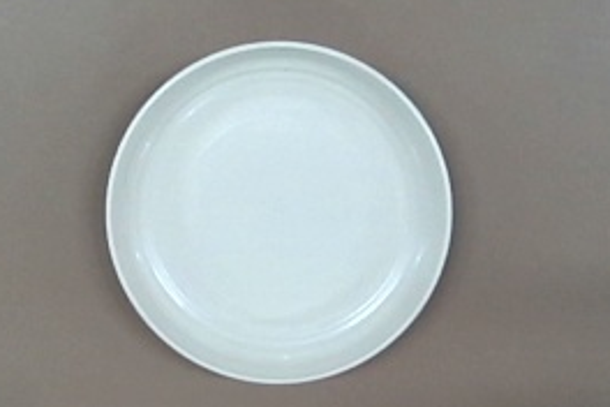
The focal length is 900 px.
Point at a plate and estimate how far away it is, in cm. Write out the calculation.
Location: (278, 188)
Edges: (107, 212), (451, 212)
Size in pixels = 451 - 107 = 344 px
Real size ≈ 19.8 cm
Distance from the camera = focal length × real size / size in pixels = 900 × 19.8 / 344 = 51.8 cm
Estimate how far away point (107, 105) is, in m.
0.526
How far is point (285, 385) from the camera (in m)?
0.560
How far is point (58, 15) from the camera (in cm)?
51.5
